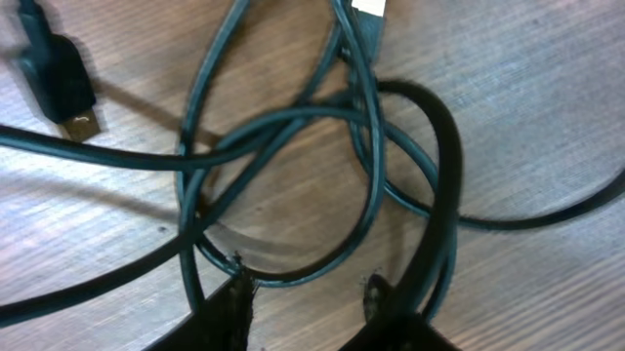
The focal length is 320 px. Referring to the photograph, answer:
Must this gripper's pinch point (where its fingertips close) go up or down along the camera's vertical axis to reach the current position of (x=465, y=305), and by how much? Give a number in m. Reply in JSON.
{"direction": "down", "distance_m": 0.034}

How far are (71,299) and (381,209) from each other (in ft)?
0.45

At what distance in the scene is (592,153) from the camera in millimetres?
162

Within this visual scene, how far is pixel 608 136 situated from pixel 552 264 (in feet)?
0.24

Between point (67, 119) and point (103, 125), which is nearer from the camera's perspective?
point (67, 119)

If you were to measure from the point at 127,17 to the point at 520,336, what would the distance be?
246 mm

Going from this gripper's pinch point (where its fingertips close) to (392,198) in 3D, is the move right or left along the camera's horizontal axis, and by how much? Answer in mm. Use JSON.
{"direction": "right", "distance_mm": 38}

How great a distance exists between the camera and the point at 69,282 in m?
0.13

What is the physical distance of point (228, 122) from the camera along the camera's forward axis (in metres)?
0.13

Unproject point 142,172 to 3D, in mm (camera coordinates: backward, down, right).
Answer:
(-130, -2, -70)

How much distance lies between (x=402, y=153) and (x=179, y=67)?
10.2cm

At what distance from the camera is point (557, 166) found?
0.16 metres

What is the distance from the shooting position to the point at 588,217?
16.9 cm

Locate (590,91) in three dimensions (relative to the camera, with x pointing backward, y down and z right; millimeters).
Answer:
(-156, -43, 138)

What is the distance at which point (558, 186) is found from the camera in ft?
0.53

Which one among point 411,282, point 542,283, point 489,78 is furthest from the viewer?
point 542,283

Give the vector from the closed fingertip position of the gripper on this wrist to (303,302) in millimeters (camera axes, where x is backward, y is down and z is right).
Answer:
(-55, 27, -4)

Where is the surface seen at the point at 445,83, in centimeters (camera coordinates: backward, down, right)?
(-14.4, -4.3, 6.0)

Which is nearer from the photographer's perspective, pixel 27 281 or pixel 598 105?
pixel 27 281

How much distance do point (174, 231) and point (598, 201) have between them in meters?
0.21

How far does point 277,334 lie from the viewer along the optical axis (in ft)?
0.50

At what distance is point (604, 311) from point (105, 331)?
0.860 feet

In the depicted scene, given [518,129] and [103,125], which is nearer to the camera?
[103,125]

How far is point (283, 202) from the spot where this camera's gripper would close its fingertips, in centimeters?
5.2

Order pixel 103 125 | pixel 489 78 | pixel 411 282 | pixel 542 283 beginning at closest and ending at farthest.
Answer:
pixel 411 282 → pixel 103 125 → pixel 489 78 → pixel 542 283

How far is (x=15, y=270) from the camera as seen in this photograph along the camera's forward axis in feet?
0.42

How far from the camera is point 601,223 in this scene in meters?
0.17
